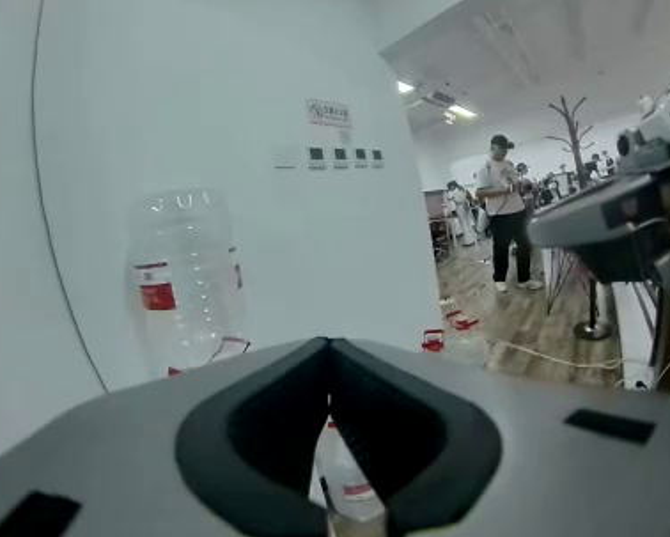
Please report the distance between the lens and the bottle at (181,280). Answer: 0.513 meters.
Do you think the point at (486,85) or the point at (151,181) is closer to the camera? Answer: The point at (151,181).
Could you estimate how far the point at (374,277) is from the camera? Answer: 1.280 meters.
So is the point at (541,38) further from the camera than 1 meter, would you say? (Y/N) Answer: Y.
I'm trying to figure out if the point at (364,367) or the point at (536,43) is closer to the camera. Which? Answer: The point at (364,367).
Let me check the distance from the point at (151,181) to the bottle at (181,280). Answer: 0.356 meters.
